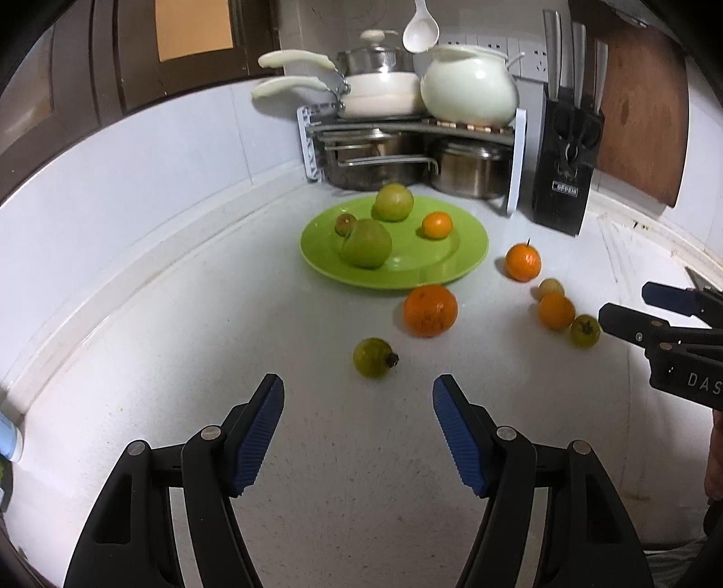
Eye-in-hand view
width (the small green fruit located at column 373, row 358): 3 cm
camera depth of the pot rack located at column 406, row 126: 35 cm
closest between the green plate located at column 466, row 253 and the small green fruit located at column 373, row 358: The small green fruit
